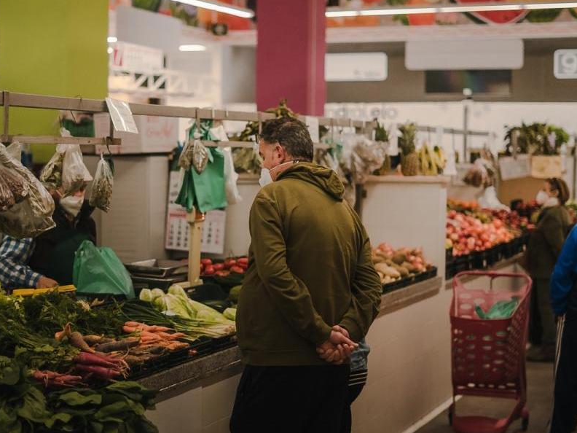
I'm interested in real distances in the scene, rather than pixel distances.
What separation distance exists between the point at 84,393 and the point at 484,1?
13993 millimetres

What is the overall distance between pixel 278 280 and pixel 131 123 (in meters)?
1.25

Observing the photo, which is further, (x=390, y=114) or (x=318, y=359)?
(x=390, y=114)

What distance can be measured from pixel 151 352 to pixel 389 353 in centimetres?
264

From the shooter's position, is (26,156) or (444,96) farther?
(444,96)

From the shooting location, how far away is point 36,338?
3.77 m

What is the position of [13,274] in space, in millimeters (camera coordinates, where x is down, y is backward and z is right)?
(323, -5274, -1534)

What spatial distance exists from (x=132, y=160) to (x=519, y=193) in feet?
20.2

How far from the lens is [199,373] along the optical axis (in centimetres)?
414

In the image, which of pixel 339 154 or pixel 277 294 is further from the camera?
pixel 339 154

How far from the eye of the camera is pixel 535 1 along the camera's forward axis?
14477mm

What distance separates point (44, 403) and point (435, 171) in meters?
5.35

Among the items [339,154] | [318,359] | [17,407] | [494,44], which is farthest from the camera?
[494,44]

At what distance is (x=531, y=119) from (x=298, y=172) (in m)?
15.6

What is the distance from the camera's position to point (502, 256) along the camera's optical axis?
9.36m

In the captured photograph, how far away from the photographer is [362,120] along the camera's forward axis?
7521 millimetres

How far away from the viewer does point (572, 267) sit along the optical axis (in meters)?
5.88

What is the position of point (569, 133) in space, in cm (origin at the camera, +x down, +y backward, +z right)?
(-162, -1884, 546)

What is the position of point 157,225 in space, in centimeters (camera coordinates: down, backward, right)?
(7, -759, -104)

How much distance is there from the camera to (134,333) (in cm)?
419

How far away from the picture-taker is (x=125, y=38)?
1375 cm

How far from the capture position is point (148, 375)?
3.78m

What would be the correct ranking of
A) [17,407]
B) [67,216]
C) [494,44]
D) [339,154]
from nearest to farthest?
[17,407]
[67,216]
[339,154]
[494,44]
